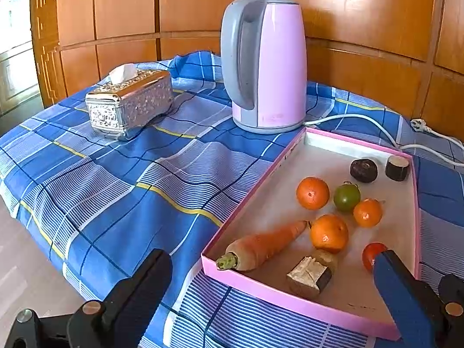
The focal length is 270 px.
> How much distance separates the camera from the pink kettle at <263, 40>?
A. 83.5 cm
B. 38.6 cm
B
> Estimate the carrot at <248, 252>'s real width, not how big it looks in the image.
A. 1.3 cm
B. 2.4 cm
B
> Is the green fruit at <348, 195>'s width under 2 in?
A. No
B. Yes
B
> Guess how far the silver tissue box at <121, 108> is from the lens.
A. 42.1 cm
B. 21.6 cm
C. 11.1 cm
A
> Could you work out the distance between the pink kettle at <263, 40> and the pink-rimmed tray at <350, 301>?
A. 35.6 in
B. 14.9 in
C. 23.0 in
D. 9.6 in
B
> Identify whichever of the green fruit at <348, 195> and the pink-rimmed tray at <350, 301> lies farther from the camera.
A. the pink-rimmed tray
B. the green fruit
B
